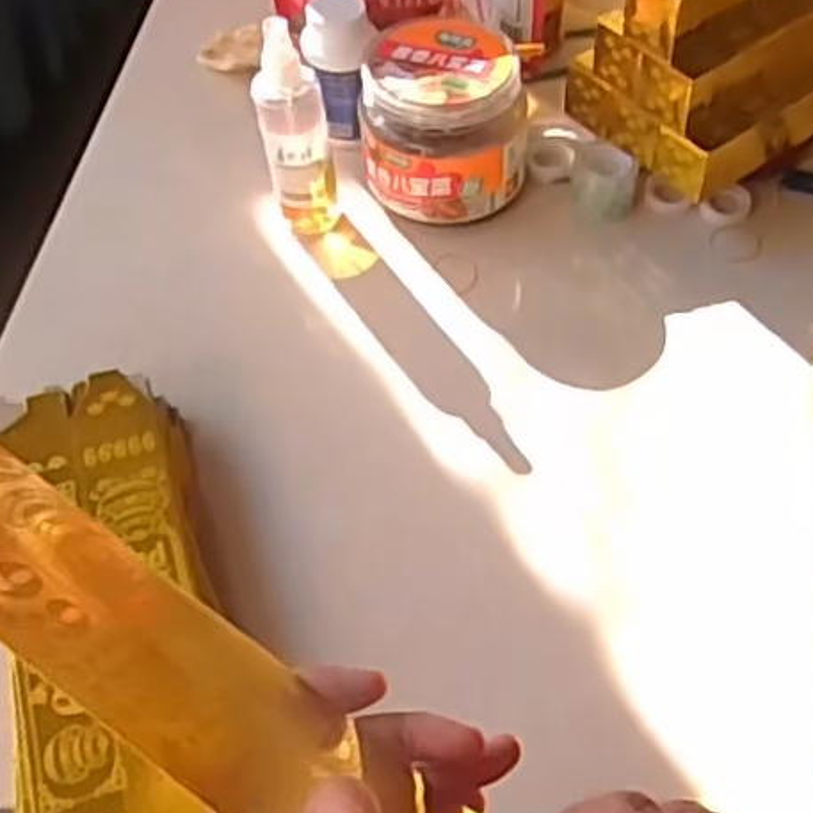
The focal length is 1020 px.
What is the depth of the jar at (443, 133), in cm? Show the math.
Endpoints: (443, 15), (443, 226)
Physical size ≈ 14.2 cm
Apparent size = 226 − 15 = 211 px
Depth = focal length × physical size / apparent size = 1020 × 14.2 / 211 = 68.6 cm
